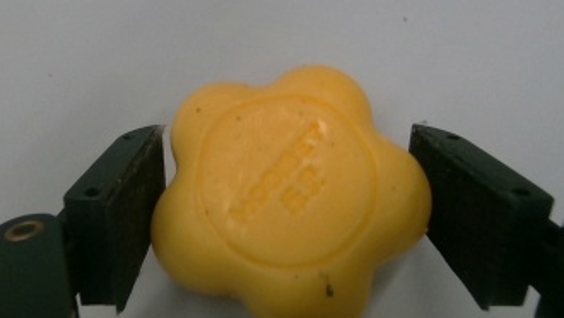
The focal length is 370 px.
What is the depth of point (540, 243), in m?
0.064
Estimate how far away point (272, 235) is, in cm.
7.4
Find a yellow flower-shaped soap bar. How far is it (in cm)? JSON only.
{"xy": [293, 207], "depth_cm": 6.7}
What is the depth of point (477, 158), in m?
0.076
